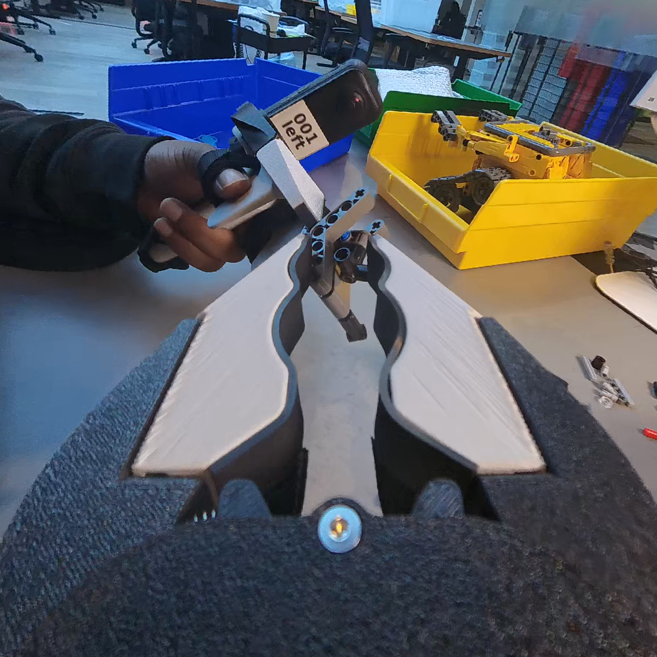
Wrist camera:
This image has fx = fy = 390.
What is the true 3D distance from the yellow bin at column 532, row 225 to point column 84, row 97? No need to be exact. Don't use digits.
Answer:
Three hundred thirty-six centimetres.
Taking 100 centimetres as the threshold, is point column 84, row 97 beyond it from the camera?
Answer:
Yes.
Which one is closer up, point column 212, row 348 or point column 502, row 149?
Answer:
Point column 212, row 348.
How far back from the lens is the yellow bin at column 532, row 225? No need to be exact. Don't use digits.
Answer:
Thirty-seven centimetres.
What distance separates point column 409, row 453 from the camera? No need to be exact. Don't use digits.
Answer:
Seven centimetres.
